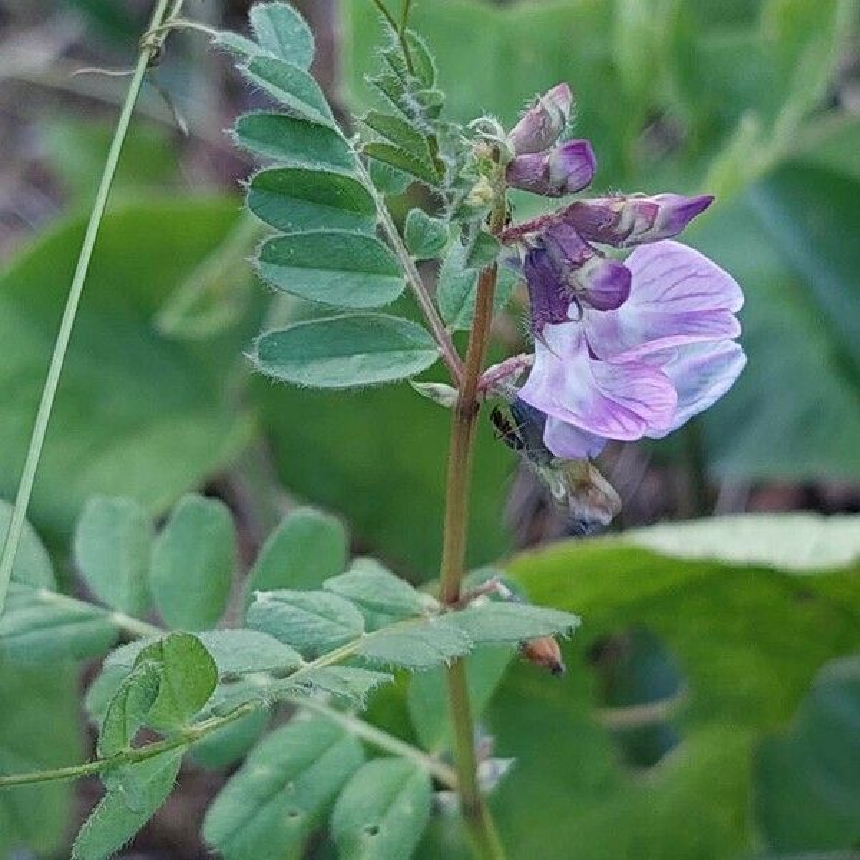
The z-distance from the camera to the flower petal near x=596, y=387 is 21.1 centimetres.
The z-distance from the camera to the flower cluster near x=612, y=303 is 20.9 centimetres.
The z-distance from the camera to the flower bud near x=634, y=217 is 20.8 centimetres.
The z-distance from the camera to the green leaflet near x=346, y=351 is 22.7 centimetres.
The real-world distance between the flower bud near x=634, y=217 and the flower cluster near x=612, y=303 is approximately 0.8 centimetres.
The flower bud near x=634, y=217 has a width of 0.4 centimetres.
